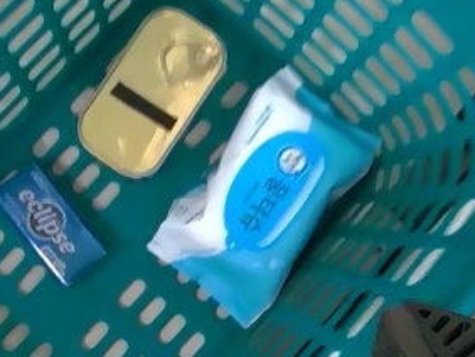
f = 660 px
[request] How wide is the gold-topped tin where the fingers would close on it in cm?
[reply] 5.9 centimeters
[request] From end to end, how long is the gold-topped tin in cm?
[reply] 10.3 centimeters
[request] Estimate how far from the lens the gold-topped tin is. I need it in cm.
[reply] 39.6 centimeters
